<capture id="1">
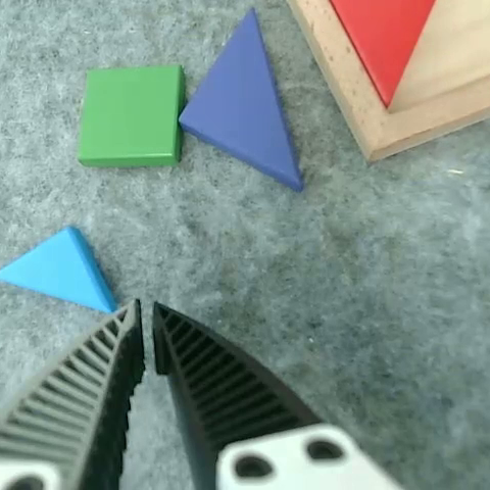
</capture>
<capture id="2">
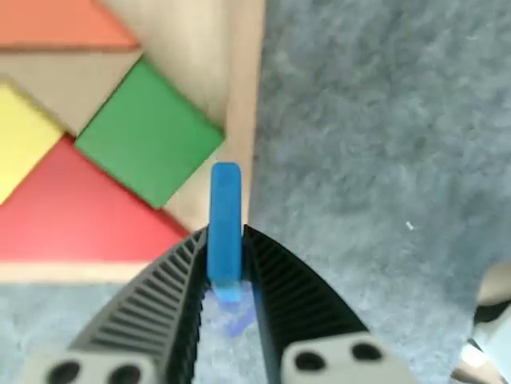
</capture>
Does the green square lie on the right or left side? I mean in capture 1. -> Left
